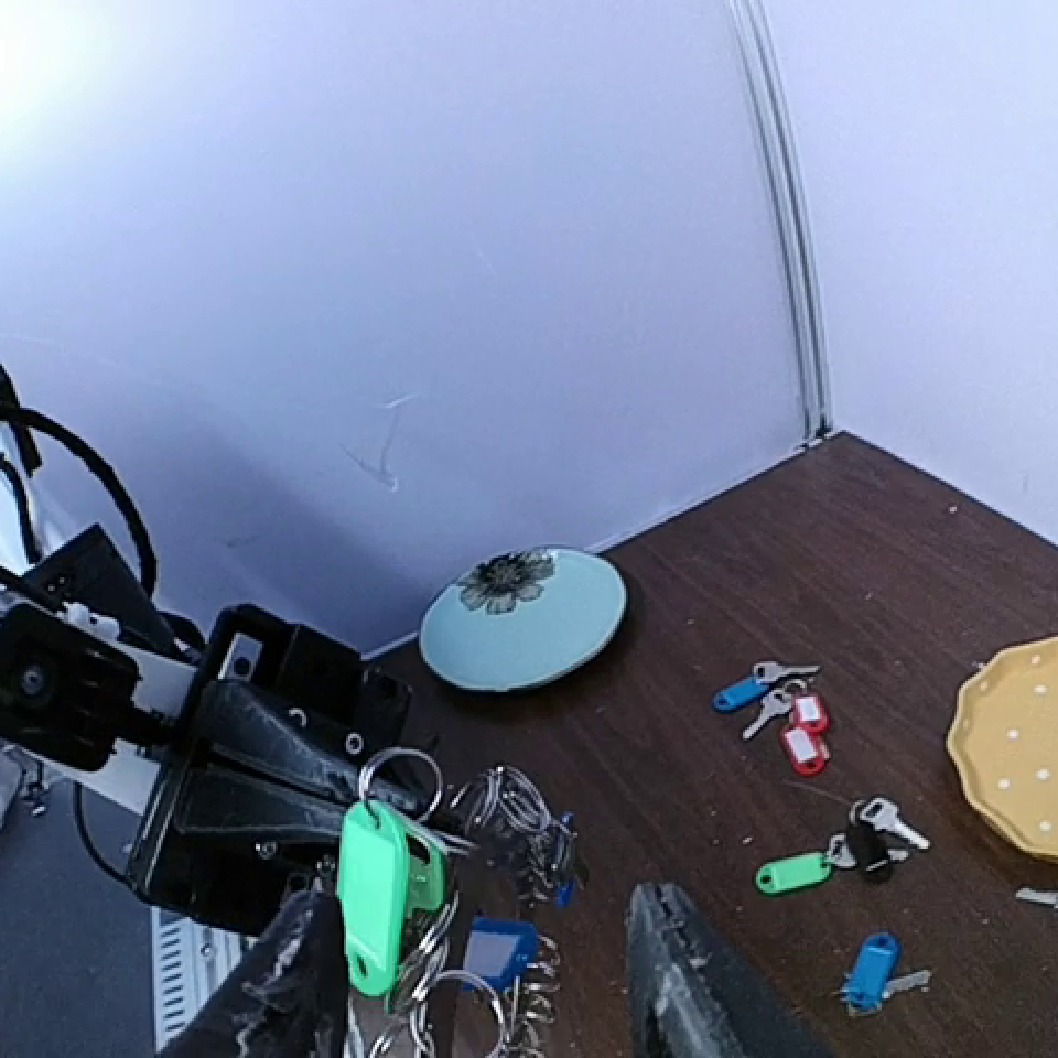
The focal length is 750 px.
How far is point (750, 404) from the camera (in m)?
0.838
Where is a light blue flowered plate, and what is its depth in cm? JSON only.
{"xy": [523, 618], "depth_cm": 70.5}
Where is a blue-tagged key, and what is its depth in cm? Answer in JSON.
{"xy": [867, 981], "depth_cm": 33.1}
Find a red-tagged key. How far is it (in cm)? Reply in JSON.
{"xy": [807, 750], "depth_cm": 48.3}
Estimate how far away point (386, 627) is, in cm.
81.3
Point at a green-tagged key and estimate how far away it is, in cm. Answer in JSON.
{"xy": [799, 871], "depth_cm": 41.0}
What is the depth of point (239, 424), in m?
0.675
